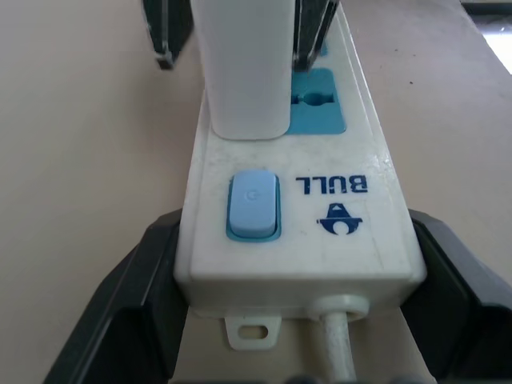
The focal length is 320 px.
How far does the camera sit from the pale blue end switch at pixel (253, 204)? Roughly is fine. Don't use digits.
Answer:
Three inches
